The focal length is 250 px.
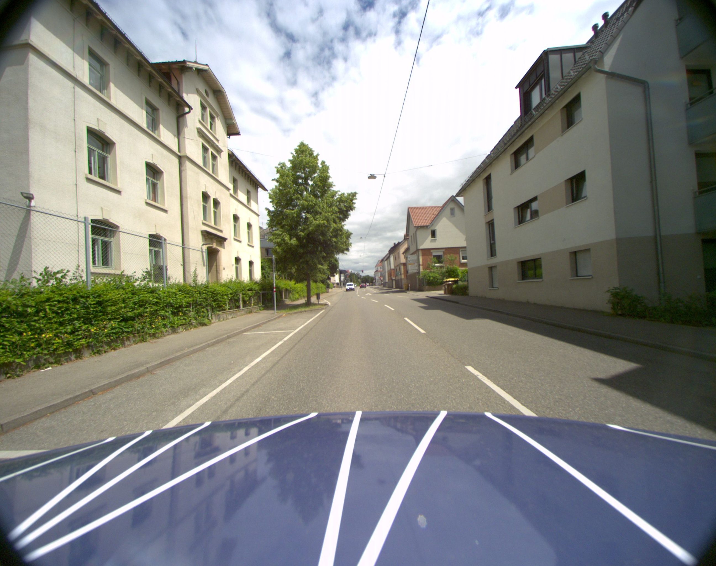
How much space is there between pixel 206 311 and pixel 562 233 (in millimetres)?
14761

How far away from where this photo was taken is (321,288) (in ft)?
131

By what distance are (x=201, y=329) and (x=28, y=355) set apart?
16.6ft

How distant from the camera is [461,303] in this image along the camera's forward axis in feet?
47.9

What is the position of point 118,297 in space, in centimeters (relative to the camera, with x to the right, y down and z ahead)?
(-641, 32, 668)

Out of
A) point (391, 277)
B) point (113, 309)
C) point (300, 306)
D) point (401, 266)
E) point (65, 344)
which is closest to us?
point (65, 344)

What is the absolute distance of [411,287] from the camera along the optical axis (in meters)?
38.0

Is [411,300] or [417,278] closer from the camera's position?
[411,300]

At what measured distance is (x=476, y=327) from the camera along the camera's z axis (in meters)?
8.09

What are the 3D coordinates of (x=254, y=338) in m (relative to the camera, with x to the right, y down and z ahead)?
(-3.55, 1.76, 8.50)

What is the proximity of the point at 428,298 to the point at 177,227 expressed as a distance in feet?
58.1

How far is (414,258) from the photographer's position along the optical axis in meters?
32.3

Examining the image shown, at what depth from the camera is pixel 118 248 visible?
36.8ft

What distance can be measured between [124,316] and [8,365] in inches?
89.8

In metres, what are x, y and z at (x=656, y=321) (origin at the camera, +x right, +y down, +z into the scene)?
(7.94, 0.94, 6.72)

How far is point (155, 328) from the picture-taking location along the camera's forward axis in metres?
7.58

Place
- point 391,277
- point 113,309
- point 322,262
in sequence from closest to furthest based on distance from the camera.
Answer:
point 113,309, point 322,262, point 391,277

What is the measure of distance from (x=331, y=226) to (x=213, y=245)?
29.6 feet

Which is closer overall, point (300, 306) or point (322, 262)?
point (322, 262)

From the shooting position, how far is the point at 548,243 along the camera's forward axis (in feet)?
35.7

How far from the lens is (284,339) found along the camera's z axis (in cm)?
798

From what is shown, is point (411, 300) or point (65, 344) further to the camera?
point (411, 300)

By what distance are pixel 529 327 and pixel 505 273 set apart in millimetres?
7291
